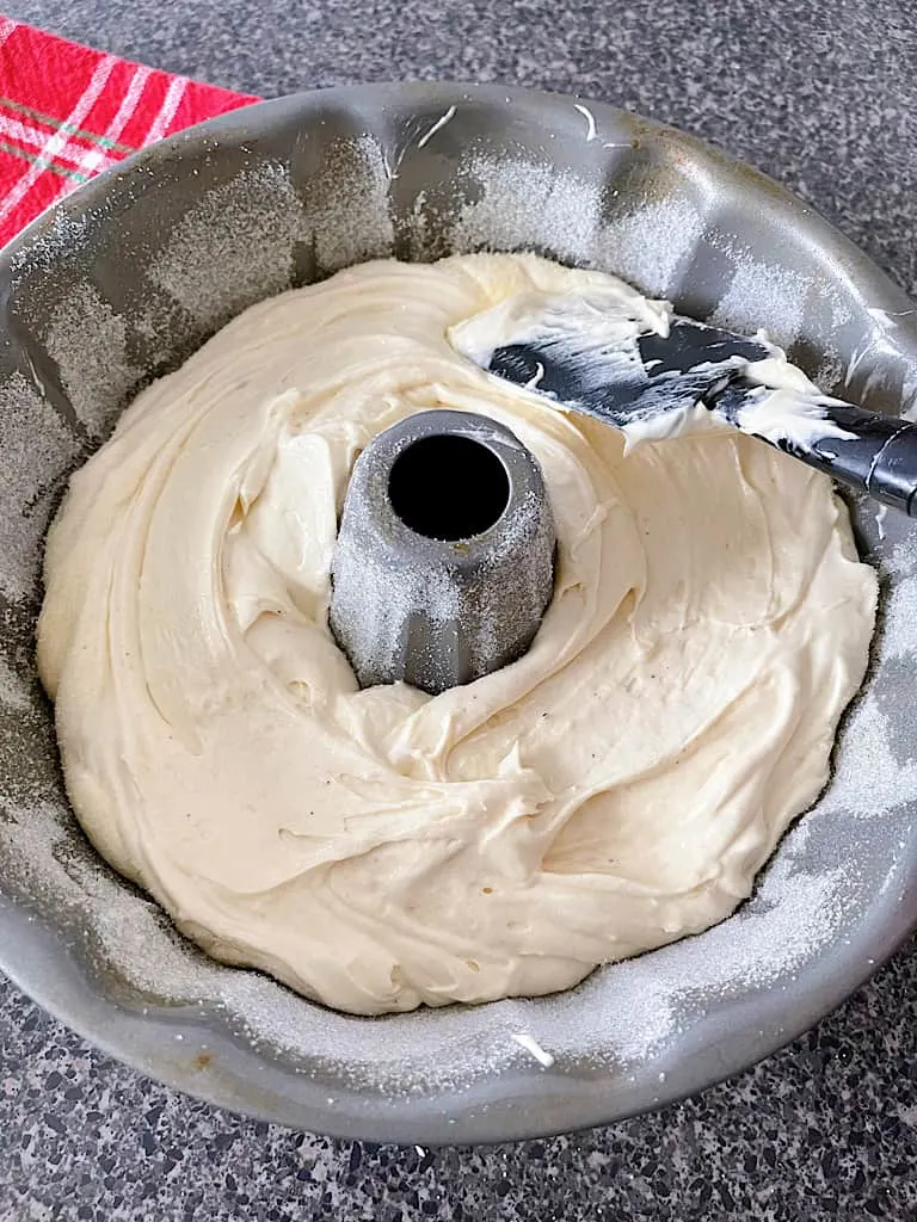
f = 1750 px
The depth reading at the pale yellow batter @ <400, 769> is 45 centimetres.
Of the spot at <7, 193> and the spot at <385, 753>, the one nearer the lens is the spot at <385, 753>.
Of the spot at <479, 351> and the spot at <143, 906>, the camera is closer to the spot at <143, 906>.
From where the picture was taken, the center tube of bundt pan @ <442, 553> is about 44 centimetres away.
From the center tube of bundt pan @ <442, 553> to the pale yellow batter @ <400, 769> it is 6 centimetres.
